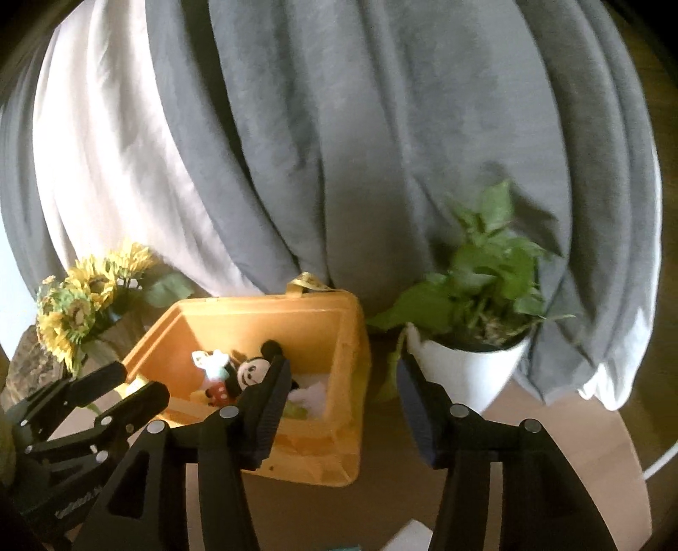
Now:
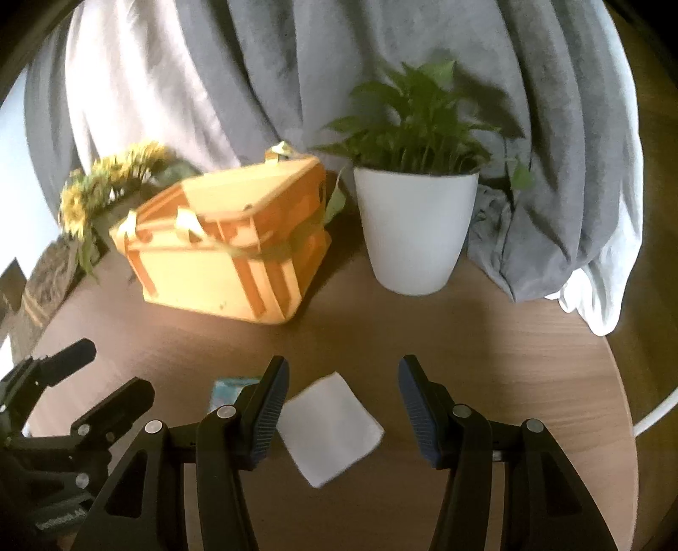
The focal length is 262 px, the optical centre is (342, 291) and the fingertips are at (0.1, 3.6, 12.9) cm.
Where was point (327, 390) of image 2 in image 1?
[412, 536]
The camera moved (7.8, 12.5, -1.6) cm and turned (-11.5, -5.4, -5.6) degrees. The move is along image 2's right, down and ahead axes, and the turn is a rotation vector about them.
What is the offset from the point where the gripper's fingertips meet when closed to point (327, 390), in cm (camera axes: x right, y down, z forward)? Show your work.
Match in image 1: (412, 536)
Lens distortion: too large to triangulate
Depth by eye ≈ 21.9 cm
Right of the camera ≈ -1.4 cm
Down from the camera ≈ 8.7 cm
From the fingertips = (right, down, depth) - fingertips = (-1.4, 8.7, 21.9) - (0.1, 3.6, 12.9) = (-1.5, 5.1, 9.0) cm
If I closed now, would that point be between the fingertips? no
